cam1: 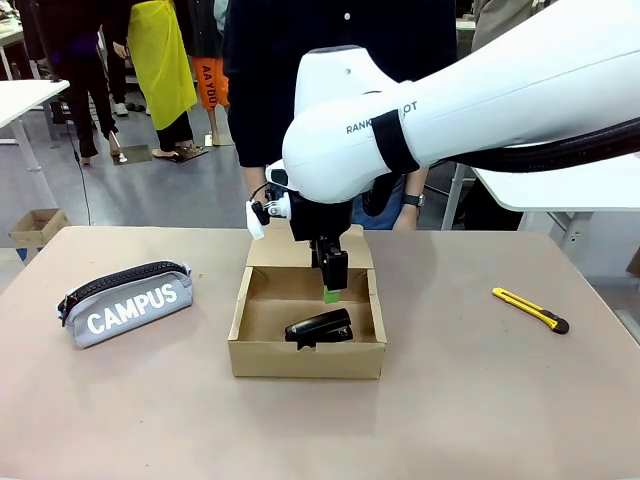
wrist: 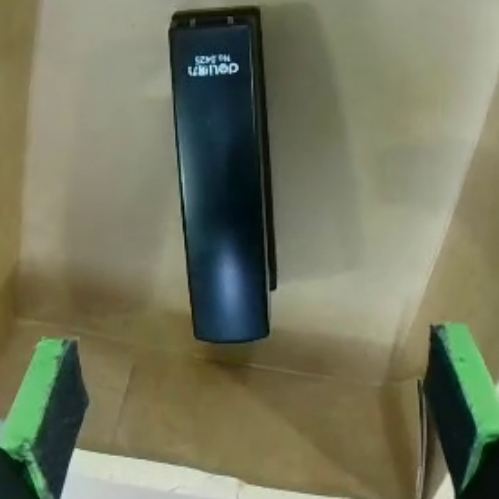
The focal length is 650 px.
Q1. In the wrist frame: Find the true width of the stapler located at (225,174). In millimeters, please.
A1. Approximately 30 millimetres

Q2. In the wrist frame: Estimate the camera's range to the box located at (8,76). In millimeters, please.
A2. Approximately 223 millimetres

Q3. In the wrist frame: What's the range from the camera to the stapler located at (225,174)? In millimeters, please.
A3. Approximately 217 millimetres

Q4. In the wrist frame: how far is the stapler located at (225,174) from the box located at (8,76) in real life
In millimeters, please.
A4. Approximately 85 millimetres

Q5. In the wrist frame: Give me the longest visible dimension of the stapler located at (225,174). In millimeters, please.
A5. Approximately 119 millimetres

